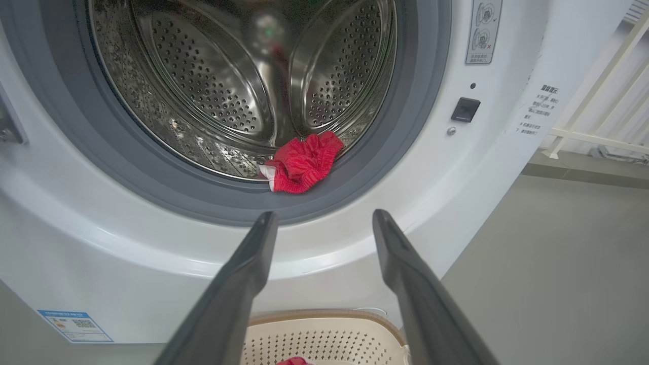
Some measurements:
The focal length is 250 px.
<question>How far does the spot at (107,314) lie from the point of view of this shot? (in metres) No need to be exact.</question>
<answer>0.34</answer>
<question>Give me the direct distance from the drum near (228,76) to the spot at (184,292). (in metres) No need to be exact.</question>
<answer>0.43</answer>
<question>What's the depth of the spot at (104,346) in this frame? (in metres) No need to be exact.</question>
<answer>0.41</answer>
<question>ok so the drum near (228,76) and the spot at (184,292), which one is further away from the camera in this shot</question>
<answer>drum near (228,76)</answer>
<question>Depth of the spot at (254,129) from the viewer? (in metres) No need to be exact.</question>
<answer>0.60</answer>
